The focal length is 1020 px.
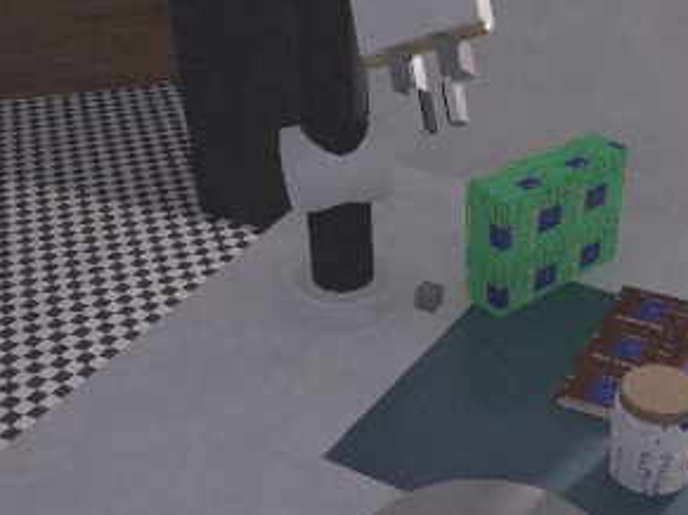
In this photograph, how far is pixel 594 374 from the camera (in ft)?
3.61

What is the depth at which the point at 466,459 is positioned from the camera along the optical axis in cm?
101.7

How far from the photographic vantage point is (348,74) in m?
1.09

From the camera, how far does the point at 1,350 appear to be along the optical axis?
2300 mm

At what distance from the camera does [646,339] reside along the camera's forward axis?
1.15 meters

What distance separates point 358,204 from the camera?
117.8 centimetres

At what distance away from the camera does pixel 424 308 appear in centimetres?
124.8

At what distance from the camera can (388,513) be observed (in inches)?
36.76
